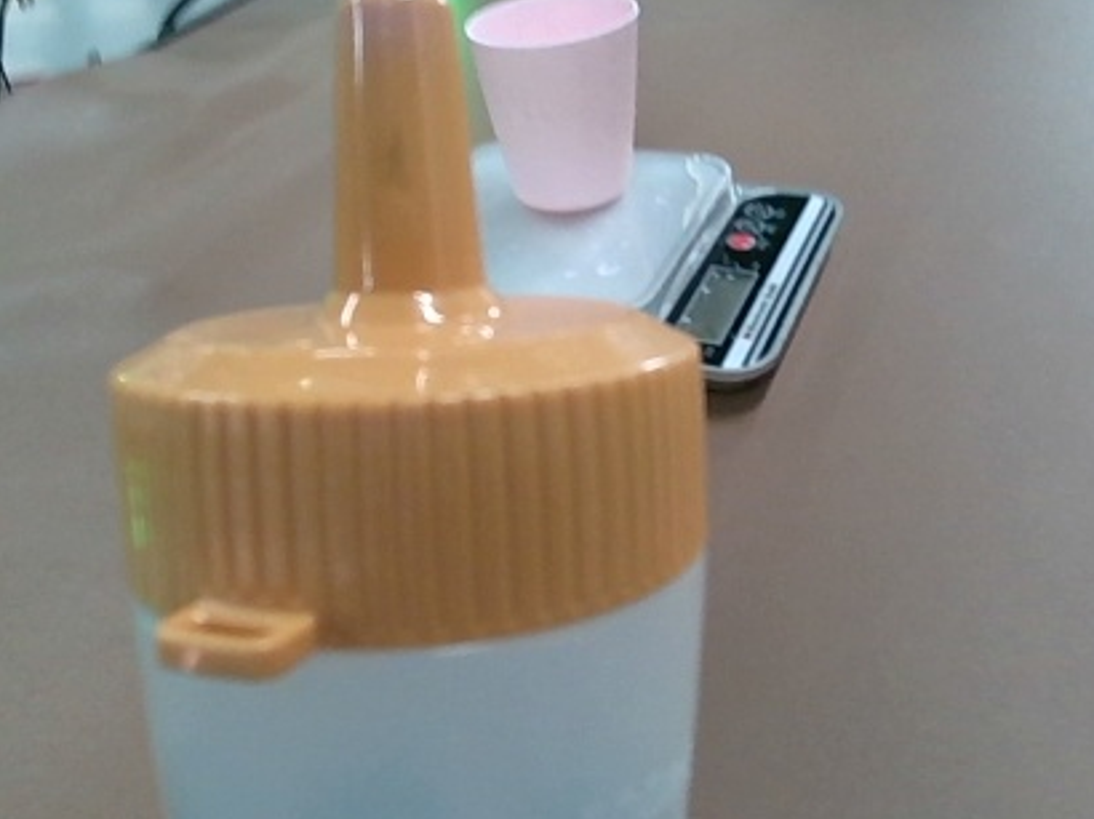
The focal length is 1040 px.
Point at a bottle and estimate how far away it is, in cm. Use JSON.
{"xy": [412, 494], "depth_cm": 6.9}
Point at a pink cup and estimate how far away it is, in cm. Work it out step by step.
Pixel: (556, 49)
Opposite edges: (486, 100), (633, 100)
Size in the image = 633 - 486 = 147 px
Real size ≈ 6.5 cm
Depth = focal length * real size / size in the image = 1040 * 6.5 / 147 = 46.0 cm
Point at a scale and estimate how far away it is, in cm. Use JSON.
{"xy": [721, 257], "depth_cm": 46.8}
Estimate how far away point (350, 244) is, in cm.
8.7
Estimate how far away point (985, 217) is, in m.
0.499
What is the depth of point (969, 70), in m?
0.629
